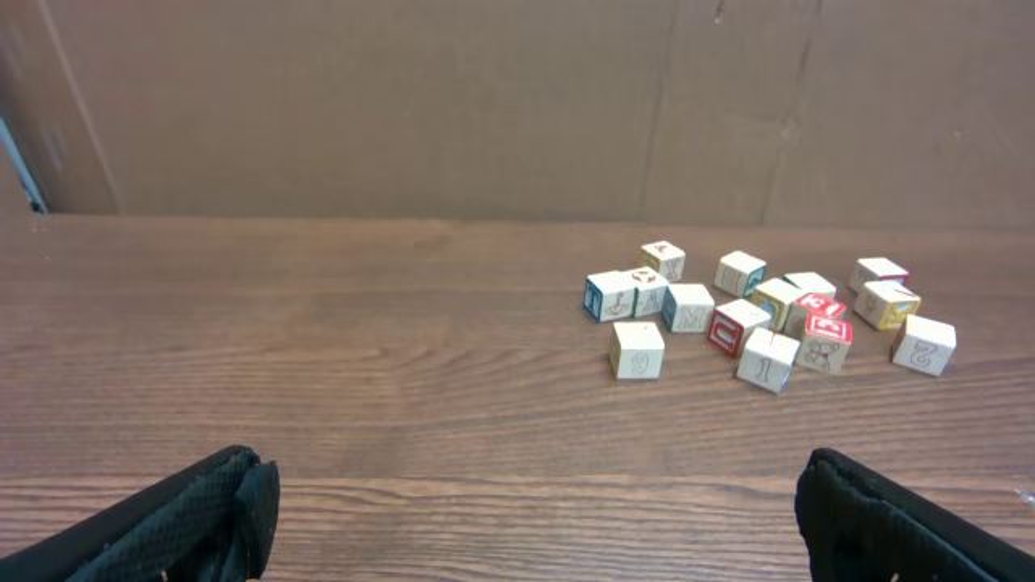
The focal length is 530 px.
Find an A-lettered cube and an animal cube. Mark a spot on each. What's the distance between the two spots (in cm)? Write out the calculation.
A-lettered cube: pixel (925, 340), depth: about 37.4 cm
Animal cube: pixel (637, 345), depth: about 36.0 cm
Difference across the image: about 21.1 cm
Depth difference = 37.4 - 36.0 = 1.4 cm
Total distance = sqrt(difference across the image^2 + depth difference^2) = sqrt(21.1^2 + 1.4^2) = 21.1 cm
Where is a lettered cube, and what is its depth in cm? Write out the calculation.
Position in the image: (770, 348)
Edges: (758, 385), (777, 333)
Size in pixels = sqrt((777 - 758)^2 + (385 - 333)^2) = 55 px
Real size: about 3.8 cm
Depth = focal length * real size / size in pixels = 530 * 3.8 / 55 = 36.6 cm
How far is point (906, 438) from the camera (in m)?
0.328
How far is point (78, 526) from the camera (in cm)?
6.7
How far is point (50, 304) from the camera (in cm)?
44.1
